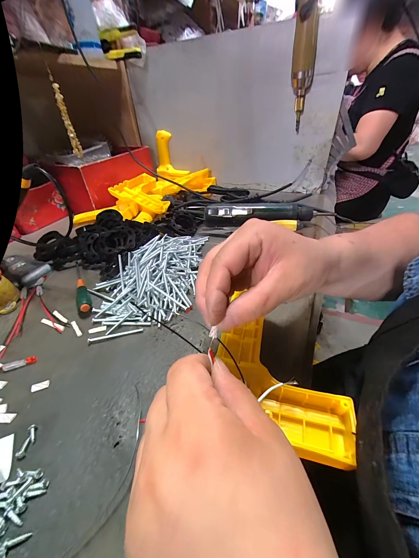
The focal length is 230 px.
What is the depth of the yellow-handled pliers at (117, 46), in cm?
55.8
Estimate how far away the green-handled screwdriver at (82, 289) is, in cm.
33.9
